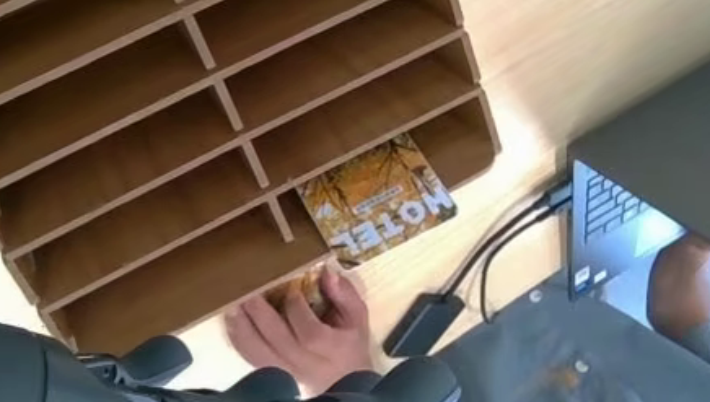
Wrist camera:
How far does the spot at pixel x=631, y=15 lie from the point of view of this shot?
523 mm

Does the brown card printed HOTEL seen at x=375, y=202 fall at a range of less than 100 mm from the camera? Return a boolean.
false

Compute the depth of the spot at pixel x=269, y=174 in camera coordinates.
286 mm

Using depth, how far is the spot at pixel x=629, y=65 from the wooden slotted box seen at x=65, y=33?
441 mm

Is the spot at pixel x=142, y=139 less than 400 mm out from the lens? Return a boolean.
true

